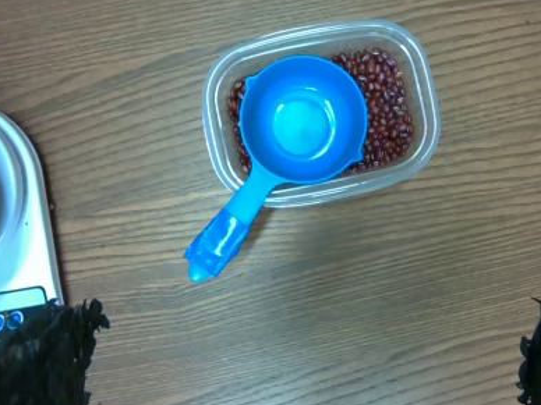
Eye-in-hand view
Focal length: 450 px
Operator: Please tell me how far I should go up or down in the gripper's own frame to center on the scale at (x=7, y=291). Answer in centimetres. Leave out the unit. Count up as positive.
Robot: -16.4
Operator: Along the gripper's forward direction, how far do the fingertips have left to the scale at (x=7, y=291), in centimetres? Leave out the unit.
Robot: 20.8
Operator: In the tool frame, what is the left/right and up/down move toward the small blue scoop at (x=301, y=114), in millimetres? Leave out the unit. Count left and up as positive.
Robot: 12, -32
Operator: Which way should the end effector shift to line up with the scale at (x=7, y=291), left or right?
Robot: left
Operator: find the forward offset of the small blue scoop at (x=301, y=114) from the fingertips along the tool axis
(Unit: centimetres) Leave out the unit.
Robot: 25.0
